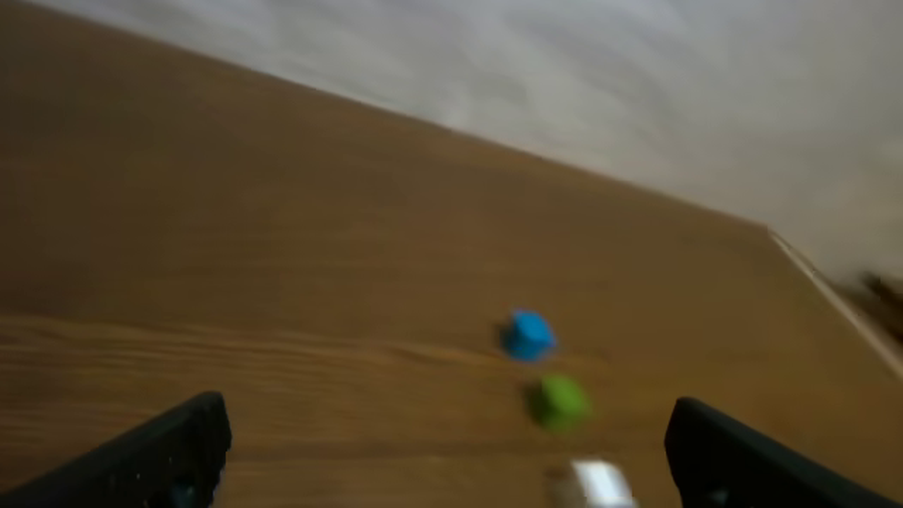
How far apart are the white cube at (604,484) and the blue cube at (526,335) in real space, point to point?
a: 114 mm b: 53 mm c: 246 mm
Answer:
a
What is the distance between the camera and the green cube at (560,402)?
a: 623 mm b: 313 mm
Answer:
b
Am I right that the green cube at (560,402) is wider than 30 mm?
a: No b: Yes
Answer:
b
The blue cube at (526,335): how wide?
a: 40 mm b: 63 mm
Answer:
a
